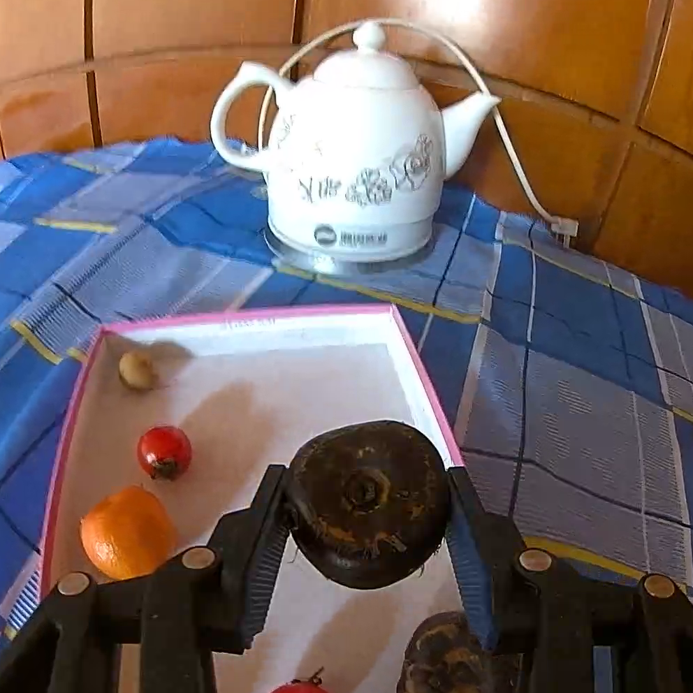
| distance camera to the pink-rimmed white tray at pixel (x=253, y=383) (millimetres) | 246 |
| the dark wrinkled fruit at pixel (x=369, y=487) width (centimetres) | 3.8 |
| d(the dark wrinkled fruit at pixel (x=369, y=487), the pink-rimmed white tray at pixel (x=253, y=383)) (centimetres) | 16.0 |
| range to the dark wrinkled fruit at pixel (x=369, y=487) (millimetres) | 101 |
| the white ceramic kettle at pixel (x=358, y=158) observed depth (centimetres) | 27.7 |
